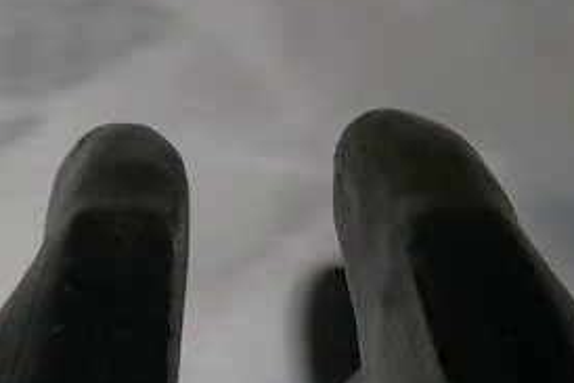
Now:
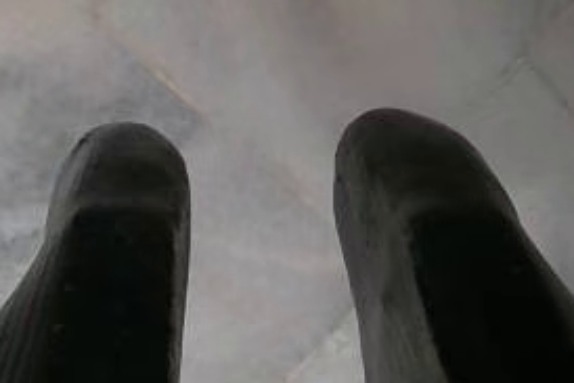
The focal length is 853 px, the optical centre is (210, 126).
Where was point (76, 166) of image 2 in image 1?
on the gripper
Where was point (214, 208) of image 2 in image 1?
[178, 106]
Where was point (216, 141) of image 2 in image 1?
[184, 40]
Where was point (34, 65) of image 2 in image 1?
out of view
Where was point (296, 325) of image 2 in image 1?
[254, 226]
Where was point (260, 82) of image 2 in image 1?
out of view
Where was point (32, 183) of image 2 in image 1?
out of view
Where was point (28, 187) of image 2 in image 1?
out of view
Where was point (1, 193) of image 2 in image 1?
out of view
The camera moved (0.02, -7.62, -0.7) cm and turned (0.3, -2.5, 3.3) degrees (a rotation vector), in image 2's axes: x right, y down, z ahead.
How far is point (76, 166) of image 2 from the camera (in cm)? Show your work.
Match in image 1: it moves with the camera, so can't triangulate
Depth ~ 9.7 cm
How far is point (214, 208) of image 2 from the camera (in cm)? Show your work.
Match in image 1: (178, 106)
Lens distortion: small
Corrected for the turn = (178, 106) rotated by (-0.3, 2.5, -3.3) degrees = (214, 111)
Shift in y = 111 - 208 = -97 px
Pixels from centre = 111 - 126 = -15 px
Depth = (focal length * move down - pixels from centre * move ahead) / shift = (853 * (-7.62) - (-15) * (-0.7)) / (-97) = (-6499.86 - 10.5) / (-97) = -6510.36 / (-97) = 67.1 cm
